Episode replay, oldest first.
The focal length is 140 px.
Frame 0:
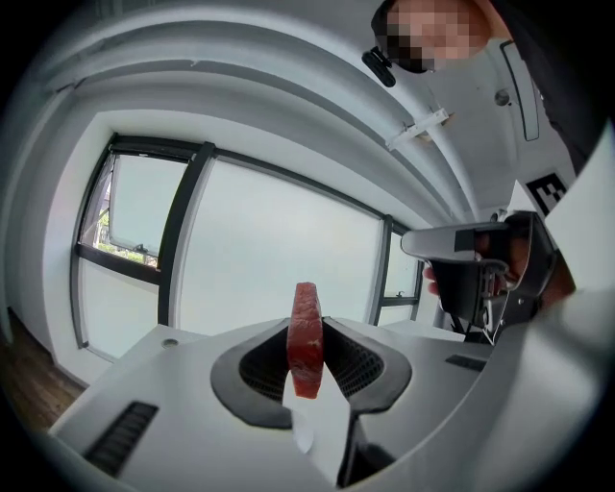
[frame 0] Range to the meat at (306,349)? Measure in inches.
3

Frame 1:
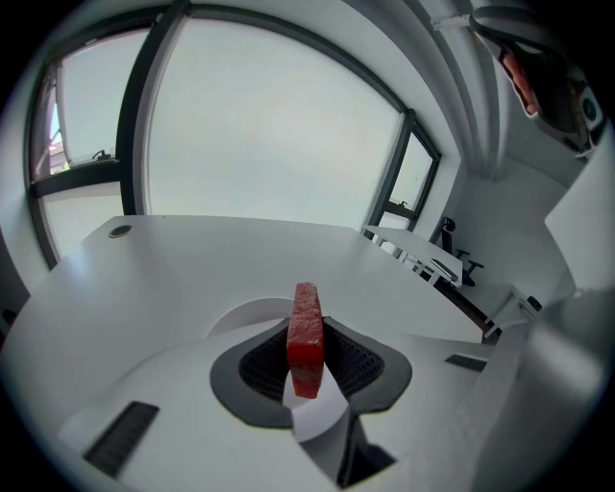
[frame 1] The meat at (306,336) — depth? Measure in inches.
3

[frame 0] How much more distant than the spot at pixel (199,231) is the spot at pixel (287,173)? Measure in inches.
7

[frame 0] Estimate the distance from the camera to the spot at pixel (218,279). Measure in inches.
28

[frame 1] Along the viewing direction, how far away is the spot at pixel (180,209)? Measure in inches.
21

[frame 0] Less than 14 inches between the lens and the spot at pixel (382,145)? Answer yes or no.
no

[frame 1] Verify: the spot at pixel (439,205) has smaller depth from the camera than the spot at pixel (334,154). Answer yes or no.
no

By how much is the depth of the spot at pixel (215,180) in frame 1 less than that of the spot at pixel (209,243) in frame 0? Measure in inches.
5

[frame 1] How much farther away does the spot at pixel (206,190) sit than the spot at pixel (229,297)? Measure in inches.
14

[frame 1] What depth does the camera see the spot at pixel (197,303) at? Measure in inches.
7

